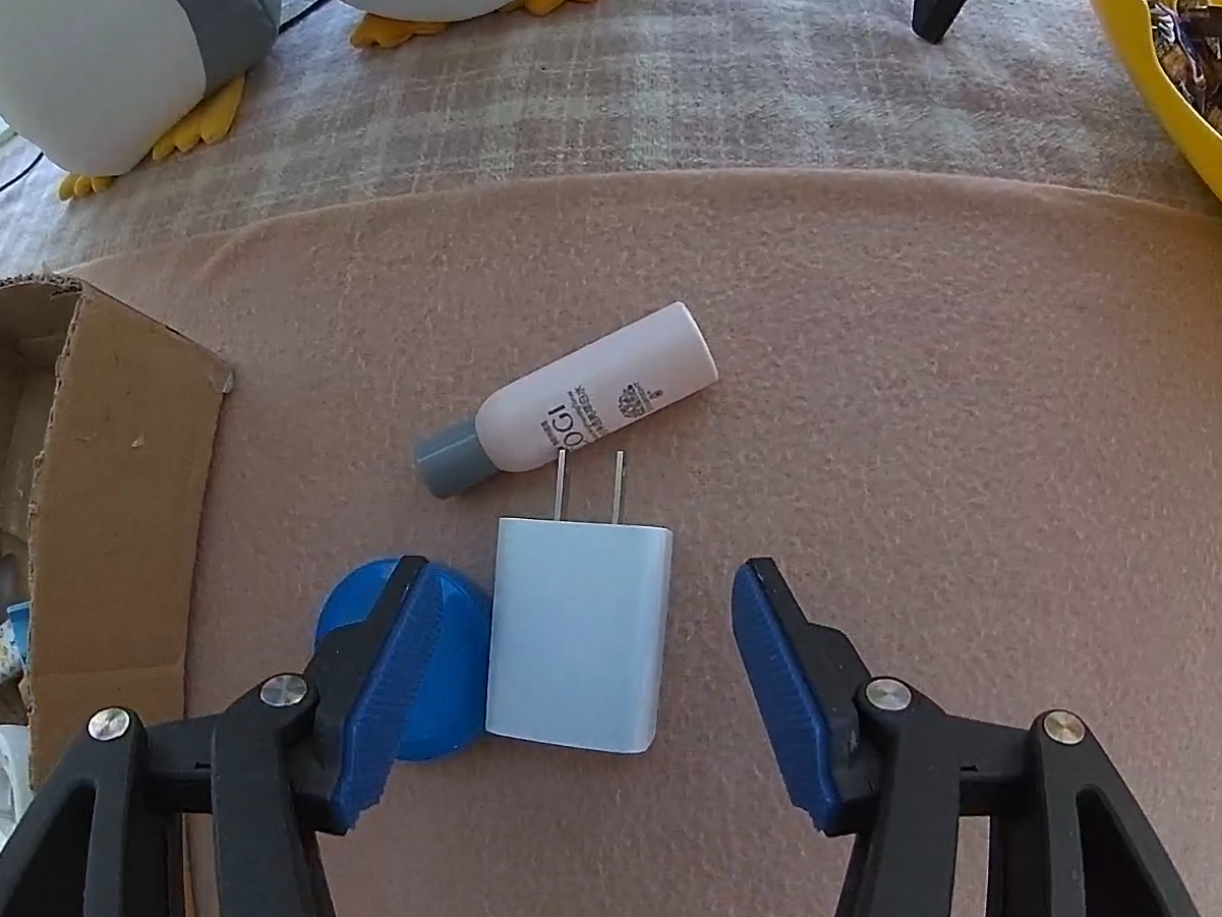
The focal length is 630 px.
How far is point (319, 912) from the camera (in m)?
0.04
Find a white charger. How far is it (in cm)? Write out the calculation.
Location: (578, 607)
Endpoints: (494, 592), (666, 606)
Size in pixels = sqrt((666 - 494)^2 + (606 - 592)^2) = 173 px
Physical size ≈ 3.5 cm
Depth = focal length * physical size / size in pixels = 630 * 3.5 / 173 = 12.7 cm
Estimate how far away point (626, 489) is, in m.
0.15
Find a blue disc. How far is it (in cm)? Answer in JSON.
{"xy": [448, 717], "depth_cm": 12.7}
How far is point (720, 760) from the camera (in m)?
0.12
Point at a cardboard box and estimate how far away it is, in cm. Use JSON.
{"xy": [63, 413], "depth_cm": 11.6}
